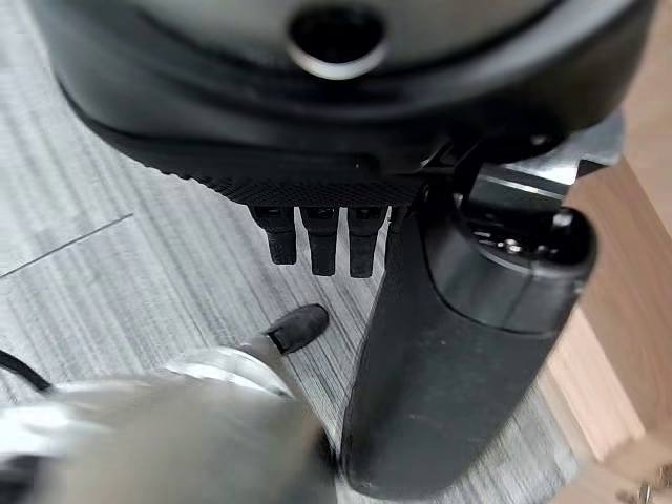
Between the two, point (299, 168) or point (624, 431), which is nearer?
point (299, 168)

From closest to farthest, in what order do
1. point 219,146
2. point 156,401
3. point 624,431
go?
point 219,146 < point 156,401 < point 624,431

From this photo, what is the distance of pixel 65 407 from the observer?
12.4cm

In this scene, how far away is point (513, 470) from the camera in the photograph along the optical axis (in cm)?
57.9

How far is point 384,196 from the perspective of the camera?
0.079 metres

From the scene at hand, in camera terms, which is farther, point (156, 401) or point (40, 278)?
point (40, 278)

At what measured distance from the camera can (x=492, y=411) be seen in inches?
2.69

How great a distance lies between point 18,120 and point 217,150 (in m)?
0.809

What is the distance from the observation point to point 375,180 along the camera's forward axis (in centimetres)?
6.8

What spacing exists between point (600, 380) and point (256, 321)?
588 millimetres

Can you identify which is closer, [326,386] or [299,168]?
[299,168]

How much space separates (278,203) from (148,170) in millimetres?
617

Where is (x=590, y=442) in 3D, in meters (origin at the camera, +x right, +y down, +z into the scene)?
(0.397, 0.296, 0.526)

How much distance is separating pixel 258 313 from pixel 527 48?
57.5 centimetres

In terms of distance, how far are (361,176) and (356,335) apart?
0.538 m

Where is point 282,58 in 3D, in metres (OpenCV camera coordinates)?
(-0.010, -0.031, 0.047)

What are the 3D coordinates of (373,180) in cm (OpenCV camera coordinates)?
(0.5, -1.8, 6.8)

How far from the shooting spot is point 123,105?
2.11 inches

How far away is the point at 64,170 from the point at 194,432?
66.8cm

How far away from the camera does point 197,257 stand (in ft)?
1.881

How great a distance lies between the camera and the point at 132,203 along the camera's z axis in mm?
571

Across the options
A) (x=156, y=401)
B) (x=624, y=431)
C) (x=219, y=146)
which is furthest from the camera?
(x=624, y=431)

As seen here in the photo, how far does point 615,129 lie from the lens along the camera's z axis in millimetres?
54
